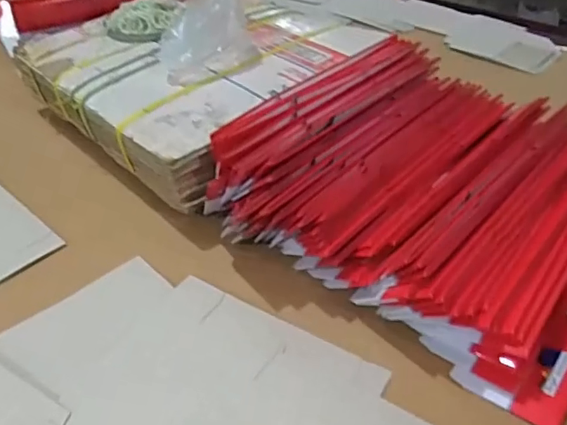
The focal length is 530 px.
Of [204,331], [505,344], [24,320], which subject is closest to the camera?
[505,344]

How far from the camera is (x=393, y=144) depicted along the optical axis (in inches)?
24.65

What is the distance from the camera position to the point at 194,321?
0.571m

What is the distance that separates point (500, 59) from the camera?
0.977 meters

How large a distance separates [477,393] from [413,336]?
87 mm

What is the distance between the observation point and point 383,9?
1.229 metres

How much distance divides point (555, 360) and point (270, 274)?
0.326 m

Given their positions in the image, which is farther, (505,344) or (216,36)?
(216,36)

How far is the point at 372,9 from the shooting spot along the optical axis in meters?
1.239

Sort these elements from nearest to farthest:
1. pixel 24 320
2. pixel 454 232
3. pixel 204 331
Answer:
1. pixel 454 232
2. pixel 204 331
3. pixel 24 320

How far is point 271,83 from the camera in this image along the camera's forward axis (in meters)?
0.761

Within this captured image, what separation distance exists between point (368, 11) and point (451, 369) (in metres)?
0.964

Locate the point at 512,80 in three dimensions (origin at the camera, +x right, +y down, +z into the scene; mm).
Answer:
(416, -241, 920)

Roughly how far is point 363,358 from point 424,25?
0.863m

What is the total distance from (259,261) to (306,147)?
15.3cm

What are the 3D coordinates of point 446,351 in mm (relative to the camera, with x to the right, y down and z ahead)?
(168, 143, 524)

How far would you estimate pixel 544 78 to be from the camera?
3.020ft

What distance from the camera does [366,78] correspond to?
69.3cm

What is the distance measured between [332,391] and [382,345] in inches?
3.06

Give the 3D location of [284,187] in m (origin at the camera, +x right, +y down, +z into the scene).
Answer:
(0.002, -0.027, 0.583)

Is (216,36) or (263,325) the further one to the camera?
(216,36)

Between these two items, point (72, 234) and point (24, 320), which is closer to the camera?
point (24, 320)

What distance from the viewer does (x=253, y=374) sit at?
52.1 cm
